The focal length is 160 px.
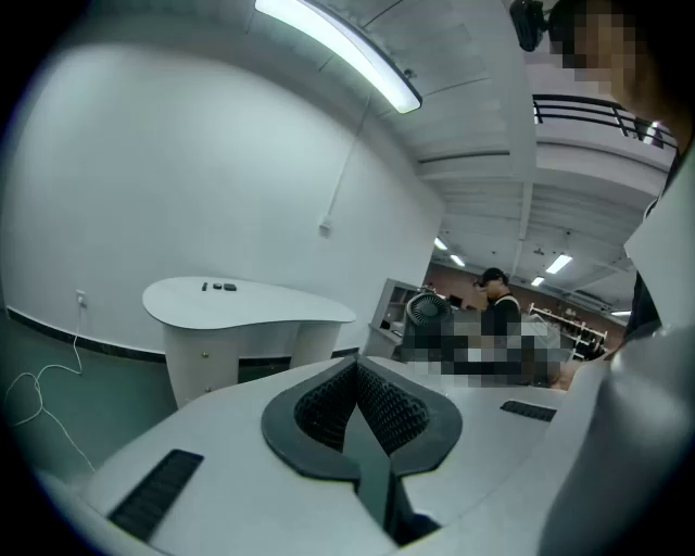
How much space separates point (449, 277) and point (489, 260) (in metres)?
1.380

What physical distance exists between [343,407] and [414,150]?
7.723 ft

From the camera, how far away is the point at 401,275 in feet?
7.168

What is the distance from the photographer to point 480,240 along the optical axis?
3.313 meters

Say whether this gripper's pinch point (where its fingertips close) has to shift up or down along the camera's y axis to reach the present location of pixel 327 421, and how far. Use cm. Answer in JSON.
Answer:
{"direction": "down", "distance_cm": 2.5}

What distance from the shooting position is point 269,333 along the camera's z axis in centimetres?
125.7

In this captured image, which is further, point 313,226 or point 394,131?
point 394,131

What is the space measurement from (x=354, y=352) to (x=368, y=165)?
2.162 meters

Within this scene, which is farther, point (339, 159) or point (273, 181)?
point (339, 159)

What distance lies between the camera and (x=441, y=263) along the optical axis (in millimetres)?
4738

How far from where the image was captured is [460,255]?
4.444 metres

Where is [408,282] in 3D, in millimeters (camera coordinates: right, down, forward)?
(878, 75, 2369)

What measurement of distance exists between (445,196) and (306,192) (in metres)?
2.335

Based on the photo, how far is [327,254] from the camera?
1.408 m

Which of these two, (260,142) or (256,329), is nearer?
(260,142)

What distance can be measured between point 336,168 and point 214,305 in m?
1.281

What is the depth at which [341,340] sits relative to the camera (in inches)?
72.46

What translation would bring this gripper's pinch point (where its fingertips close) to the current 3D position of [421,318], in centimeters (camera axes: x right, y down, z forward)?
(9.5, 0.5, 11.1)

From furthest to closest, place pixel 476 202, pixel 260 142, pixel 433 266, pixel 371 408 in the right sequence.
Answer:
pixel 433 266
pixel 476 202
pixel 260 142
pixel 371 408

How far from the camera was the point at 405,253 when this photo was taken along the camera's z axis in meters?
2.096

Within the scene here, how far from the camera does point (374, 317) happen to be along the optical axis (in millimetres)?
2065

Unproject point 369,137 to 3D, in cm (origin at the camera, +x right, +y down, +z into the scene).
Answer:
(18.6, -133.5, 126.9)

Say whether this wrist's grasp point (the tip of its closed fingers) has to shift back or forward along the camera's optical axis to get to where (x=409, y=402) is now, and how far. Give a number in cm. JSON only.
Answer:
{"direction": "back", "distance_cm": 4.8}

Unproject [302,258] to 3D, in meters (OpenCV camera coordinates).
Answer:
(-0.381, -0.151, 1.279)

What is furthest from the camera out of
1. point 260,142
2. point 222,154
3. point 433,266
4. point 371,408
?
point 433,266

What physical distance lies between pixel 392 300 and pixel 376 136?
1.821 metres

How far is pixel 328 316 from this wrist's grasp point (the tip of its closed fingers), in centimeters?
88.6
